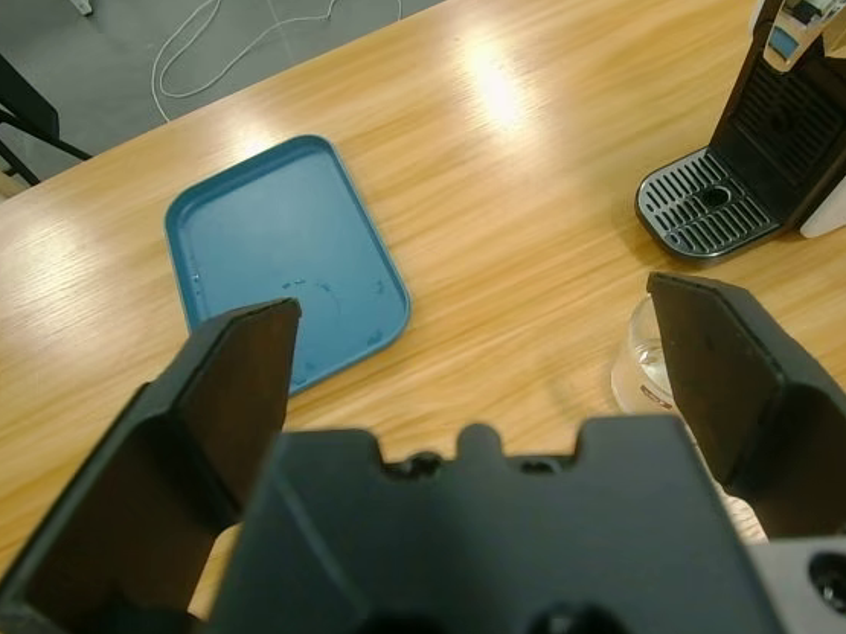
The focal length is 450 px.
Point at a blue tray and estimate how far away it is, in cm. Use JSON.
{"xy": [276, 226], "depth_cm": 40.3}
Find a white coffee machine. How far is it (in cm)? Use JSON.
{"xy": [836, 127], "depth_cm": 24.4}
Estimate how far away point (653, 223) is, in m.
0.328
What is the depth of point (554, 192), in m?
0.381
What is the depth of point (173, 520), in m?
0.074
